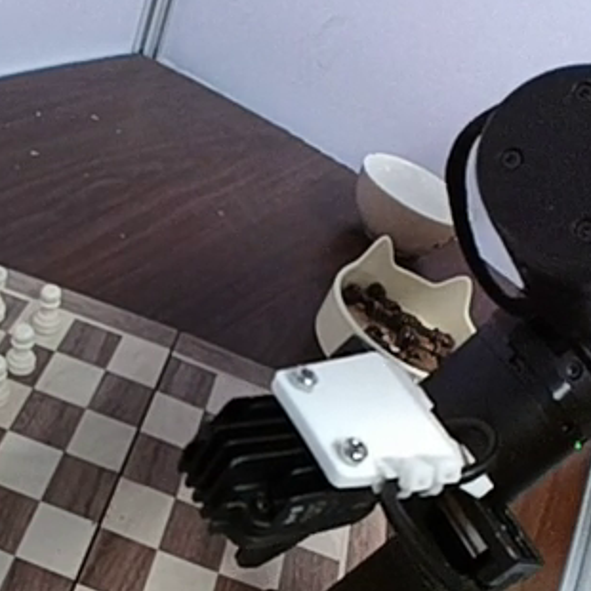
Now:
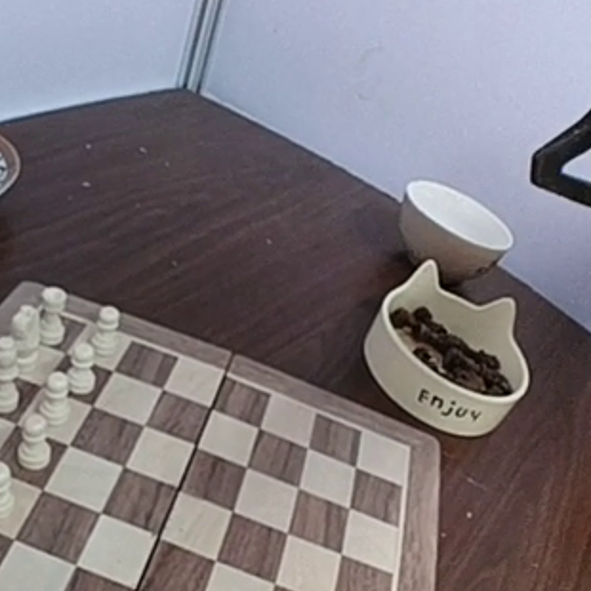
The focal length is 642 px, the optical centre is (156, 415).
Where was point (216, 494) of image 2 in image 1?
[158, 480]
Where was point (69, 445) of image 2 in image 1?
[8, 429]
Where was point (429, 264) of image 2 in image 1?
[384, 239]
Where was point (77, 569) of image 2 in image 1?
[15, 559]
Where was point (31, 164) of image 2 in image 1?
out of view
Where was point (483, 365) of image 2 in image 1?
[437, 343]
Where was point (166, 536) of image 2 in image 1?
[107, 524]
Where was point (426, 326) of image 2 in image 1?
[379, 303]
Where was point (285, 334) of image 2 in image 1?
[234, 310]
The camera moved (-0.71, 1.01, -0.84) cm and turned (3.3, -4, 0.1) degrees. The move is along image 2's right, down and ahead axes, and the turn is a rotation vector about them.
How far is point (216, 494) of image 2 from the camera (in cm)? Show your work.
Match in image 1: (158, 480)
Lens distortion: small
With the camera's turn undone = (158, 480) rotated by (-3.3, 4, -0.1) degrees = (203, 518)
Parallax in y = 518 - 494 = 24 px
Pixels from centre = 518 - 415 = 103 px
Depth = (focal length * move down - pixels from centre * move ahead) / parallax = (642 * 1.01 - 103 * (-0.84)) / 24 = (648.42 - (-86.52)) / 24 = 734.94 / 24 = 30.6 cm
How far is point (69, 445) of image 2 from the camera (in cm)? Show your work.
Match in image 1: (8, 429)
Lens distortion: small
With the camera's turn undone = (8, 429) rotated by (-3.3, 4, -0.1) degrees = (54, 466)
Parallax in y = 466 - 445 = 21 px
Pixels from centre = 466 - 415 = 51 px
Depth = (focal length * move down - pixels from centre * move ahead) / parallax = (642 * 1.01 - 51 * (-0.84)) / 21 = (648.42 - (-42.84)) / 21 = 691.26 / 21 = 32.9 cm
